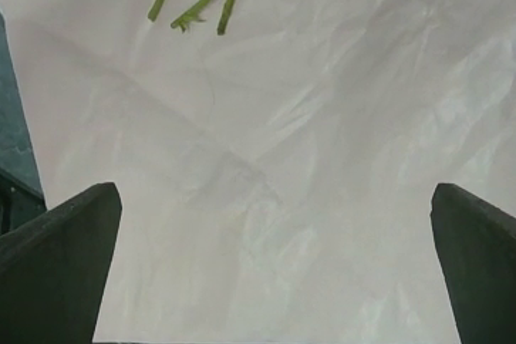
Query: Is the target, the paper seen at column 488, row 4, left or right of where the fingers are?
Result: right
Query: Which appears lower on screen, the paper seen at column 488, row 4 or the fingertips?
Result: the fingertips
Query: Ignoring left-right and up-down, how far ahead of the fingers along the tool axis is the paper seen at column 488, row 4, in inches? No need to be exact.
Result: 5in
